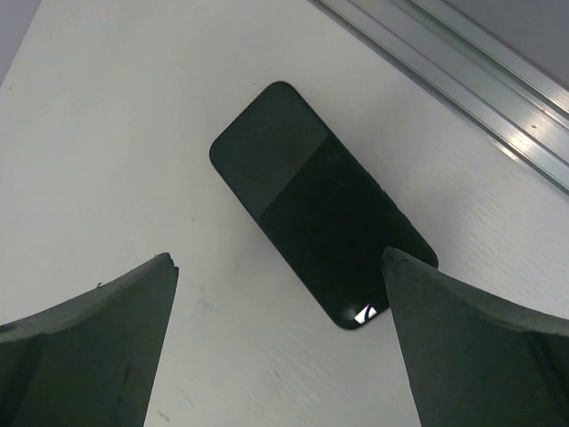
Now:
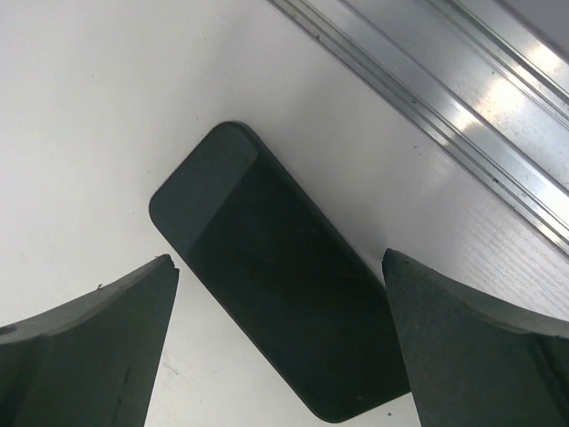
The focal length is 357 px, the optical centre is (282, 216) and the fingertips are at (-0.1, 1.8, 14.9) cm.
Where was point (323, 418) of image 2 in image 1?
[341, 326]
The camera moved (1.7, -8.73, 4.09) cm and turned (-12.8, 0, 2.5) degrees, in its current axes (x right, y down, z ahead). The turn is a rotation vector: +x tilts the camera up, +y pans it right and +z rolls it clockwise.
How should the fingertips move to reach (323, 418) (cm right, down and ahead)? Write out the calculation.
Same point in image 1: (341, 326)
Lens distortion: small
With the camera's turn undone = (341, 326) rotated by (12.8, 0, -2.5) degrees = (341, 240)
Shift in y = 240 - 418 = -178 px
Pixels from centre = 240 - 216 = 24 px
Depth = (focal length * move down - pixels from centre * move ahead) / shift = (357 * (-8.73) - 24 * 4.09) / (-178) = (-3116.61 - 98.16) / (-178) = -3214.77 / (-178) = 18.1 cm
Right of the camera = (x - centre x) * depth / focal length = (323 - 282) * 18.1 / 357 = 2.1 cm
Down from the camera = (y - centre y) * depth / focal length = (418 - 216) * 18.1 / 357 = 10.2 cm
From the fingertips = (right, down, depth) - fingertips = (2.1, 10.2, 18.1) - (-0.1, 1.8, 14.9) = (2.2, 8.4, 3.2) cm
Between the fingers? no
